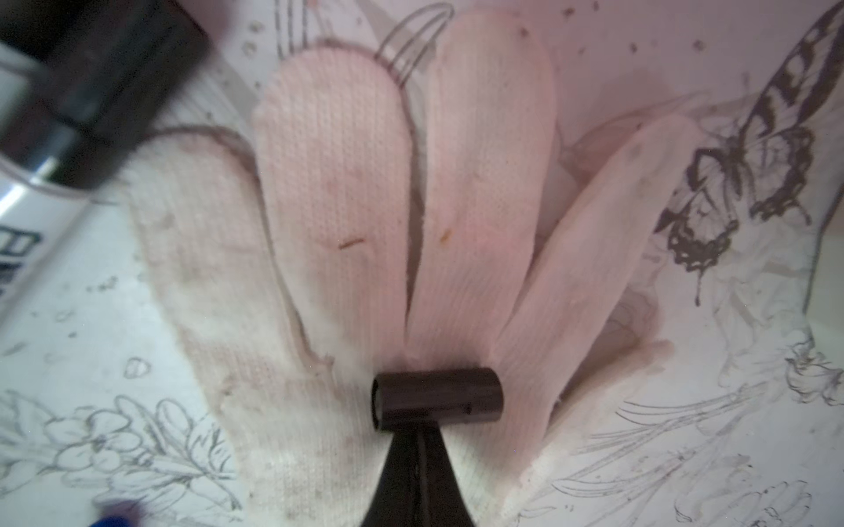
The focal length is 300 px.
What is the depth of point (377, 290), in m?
0.07
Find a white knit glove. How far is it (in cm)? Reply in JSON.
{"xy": [277, 253], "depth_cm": 6.9}
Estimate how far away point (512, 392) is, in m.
0.09
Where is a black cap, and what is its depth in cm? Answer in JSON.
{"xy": [130, 46], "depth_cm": 5.0}
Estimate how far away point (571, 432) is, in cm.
11.0
